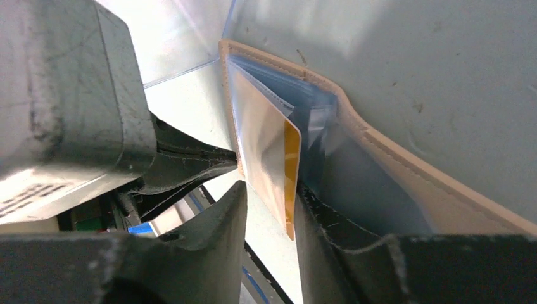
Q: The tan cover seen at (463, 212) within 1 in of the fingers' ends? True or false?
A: false
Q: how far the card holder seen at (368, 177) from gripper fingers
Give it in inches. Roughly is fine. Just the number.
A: 2
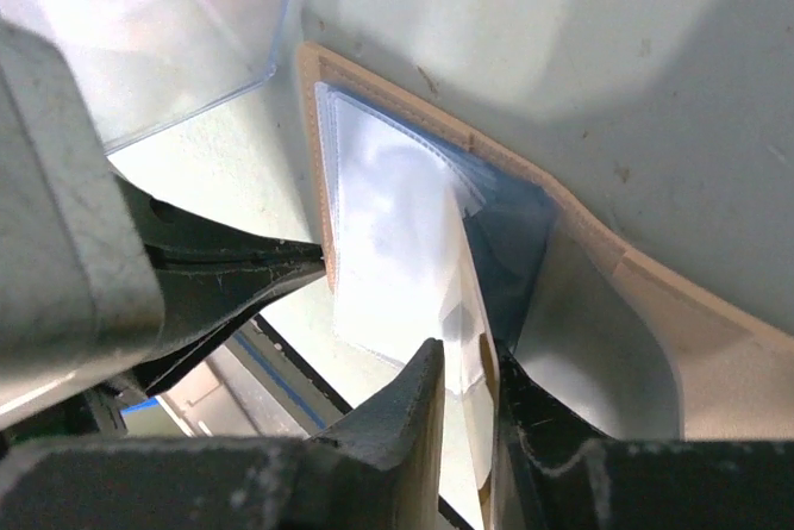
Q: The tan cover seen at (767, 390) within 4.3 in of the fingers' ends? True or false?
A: true
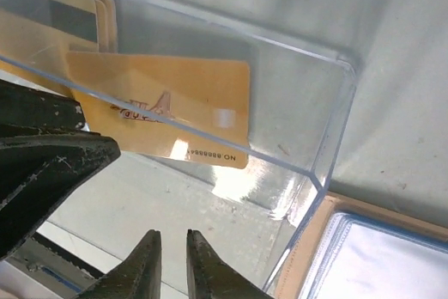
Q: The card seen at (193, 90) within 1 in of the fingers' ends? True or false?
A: false
